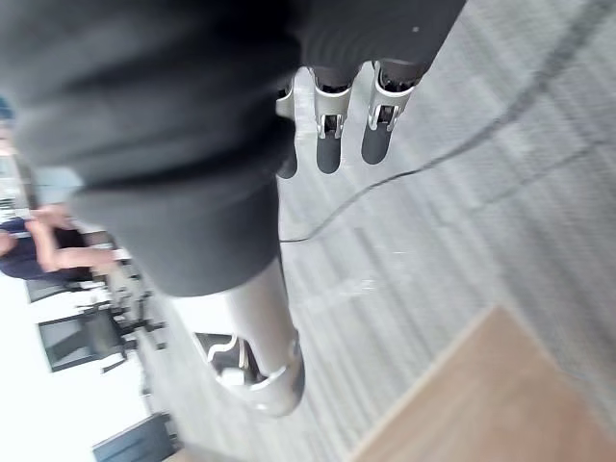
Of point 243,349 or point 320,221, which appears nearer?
point 243,349

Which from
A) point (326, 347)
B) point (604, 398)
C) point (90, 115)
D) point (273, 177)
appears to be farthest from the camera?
point (326, 347)

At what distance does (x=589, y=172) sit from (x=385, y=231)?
39.1cm

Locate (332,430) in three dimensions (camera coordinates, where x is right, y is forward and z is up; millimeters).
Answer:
(127, 1146, -744)

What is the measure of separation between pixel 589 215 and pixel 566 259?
0.08m

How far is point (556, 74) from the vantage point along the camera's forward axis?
45.6cm

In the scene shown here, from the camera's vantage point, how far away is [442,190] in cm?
62.5

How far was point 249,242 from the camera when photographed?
0.07 metres

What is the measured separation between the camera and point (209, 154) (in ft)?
0.16

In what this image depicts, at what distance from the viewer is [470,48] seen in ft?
1.75

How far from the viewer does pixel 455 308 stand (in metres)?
0.66

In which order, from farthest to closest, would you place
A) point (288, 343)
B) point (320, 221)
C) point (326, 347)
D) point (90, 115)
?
point (326, 347) → point (320, 221) → point (288, 343) → point (90, 115)

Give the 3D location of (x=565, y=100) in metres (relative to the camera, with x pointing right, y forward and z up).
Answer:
(0.422, 0.455, 0.226)

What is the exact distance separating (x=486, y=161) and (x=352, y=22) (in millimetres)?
607

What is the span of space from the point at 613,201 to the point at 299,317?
921mm

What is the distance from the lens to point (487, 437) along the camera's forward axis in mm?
328

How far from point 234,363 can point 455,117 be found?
2.151 feet

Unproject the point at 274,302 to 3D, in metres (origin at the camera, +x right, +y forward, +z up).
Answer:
(-0.007, 0.077, -0.016)

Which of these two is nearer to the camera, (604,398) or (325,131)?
(325,131)

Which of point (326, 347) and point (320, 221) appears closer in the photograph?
point (320, 221)

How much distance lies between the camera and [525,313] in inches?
22.13

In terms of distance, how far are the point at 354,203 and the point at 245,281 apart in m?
0.77

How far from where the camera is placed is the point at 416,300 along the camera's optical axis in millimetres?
734
